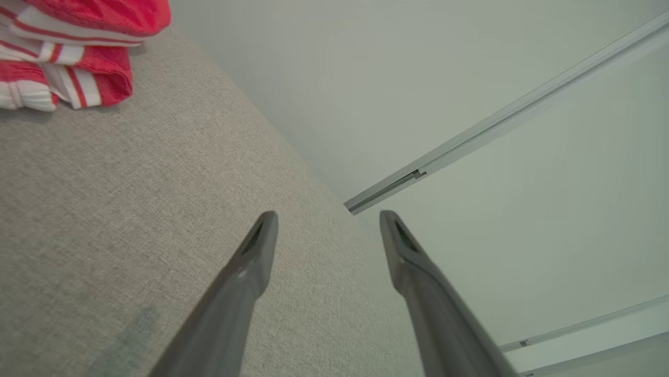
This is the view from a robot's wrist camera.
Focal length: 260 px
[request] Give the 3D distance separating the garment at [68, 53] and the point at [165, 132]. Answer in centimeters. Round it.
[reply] approximately 8 centimeters
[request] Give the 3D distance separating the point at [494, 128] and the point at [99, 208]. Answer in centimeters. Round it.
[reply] approximately 80 centimeters
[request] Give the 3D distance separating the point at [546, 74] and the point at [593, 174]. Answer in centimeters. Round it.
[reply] approximately 36 centimeters
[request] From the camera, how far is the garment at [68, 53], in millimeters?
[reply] approximately 134 millimeters
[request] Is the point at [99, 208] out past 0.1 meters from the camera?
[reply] yep
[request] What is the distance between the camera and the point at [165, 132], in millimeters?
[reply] approximately 209 millimeters
